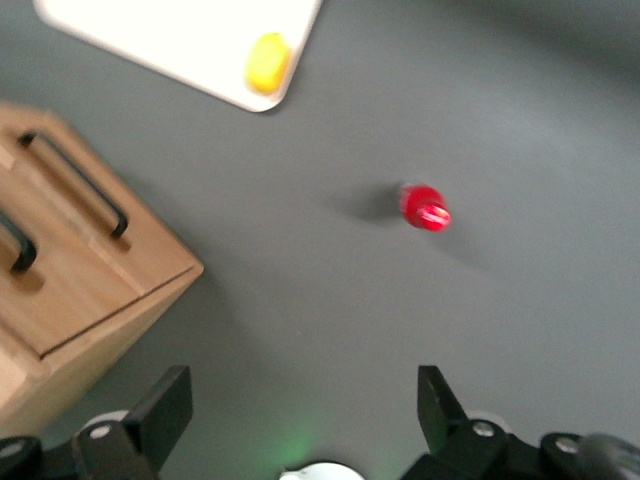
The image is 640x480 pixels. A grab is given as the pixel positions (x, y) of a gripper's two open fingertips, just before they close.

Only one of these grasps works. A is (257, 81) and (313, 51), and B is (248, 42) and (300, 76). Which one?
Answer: B

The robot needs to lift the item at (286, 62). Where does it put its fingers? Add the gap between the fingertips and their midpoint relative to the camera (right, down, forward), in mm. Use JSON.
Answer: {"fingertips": [[247, 55], [295, 77]], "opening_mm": 74, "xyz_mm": [-74, -244, 538]}

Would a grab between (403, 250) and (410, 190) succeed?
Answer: No

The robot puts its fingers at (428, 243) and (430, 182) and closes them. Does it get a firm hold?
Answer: Yes

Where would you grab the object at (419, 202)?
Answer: [[407, 230], [442, 194]]

